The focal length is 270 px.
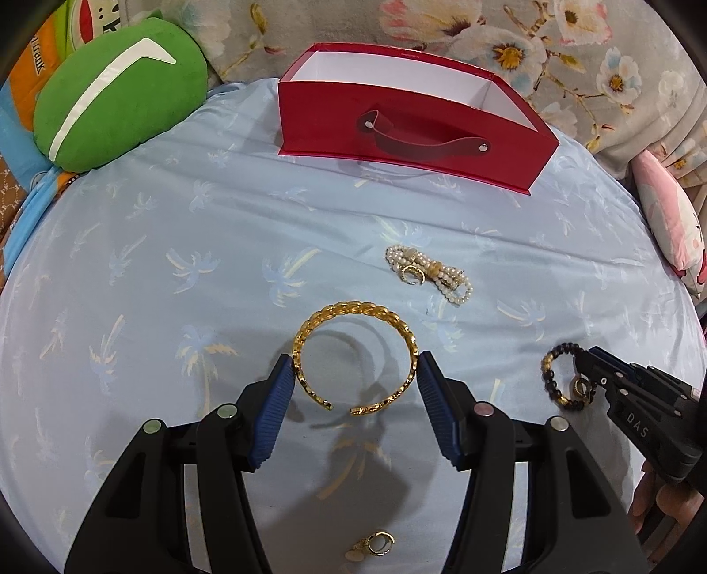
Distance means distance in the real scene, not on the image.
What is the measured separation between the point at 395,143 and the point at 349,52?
28.4 cm

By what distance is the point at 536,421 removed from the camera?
13.6cm

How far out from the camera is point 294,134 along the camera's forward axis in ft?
0.854

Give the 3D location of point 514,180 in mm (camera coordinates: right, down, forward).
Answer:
(208, -137, 287)

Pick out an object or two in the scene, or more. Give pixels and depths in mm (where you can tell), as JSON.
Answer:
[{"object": "green cushion", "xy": [115, 88]}, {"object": "pink pillow", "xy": [671, 220]}, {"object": "gold ring", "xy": [404, 278]}, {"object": "gold chain bangle", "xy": [353, 355]}, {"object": "strap handle", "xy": [412, 149], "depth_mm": 239}]

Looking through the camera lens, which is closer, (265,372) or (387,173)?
(265,372)

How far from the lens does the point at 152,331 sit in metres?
0.146

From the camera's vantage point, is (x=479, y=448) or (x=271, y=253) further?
(x=271, y=253)

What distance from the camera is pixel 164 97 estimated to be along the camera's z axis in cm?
28.9

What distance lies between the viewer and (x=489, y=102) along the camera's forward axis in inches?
14.53

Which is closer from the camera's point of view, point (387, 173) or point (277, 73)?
point (387, 173)

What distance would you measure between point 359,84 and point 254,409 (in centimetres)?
26.9

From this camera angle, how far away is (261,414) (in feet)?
0.247

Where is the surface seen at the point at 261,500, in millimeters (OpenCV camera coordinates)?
(-48, 111, 103)

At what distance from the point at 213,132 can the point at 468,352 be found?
40.4 centimetres

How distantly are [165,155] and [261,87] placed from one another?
0.199 meters

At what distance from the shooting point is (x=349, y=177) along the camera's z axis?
25.4cm

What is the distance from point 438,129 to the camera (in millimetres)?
243
